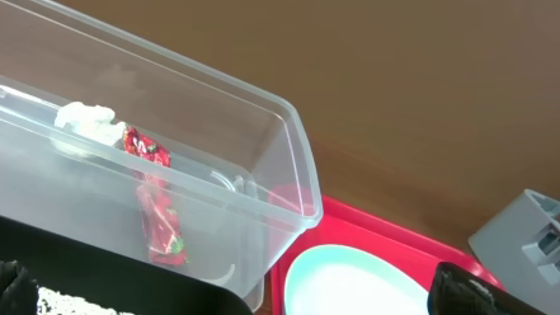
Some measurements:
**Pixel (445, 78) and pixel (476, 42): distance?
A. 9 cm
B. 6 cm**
B.

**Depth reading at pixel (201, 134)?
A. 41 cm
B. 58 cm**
A.

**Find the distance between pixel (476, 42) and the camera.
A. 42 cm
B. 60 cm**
B.

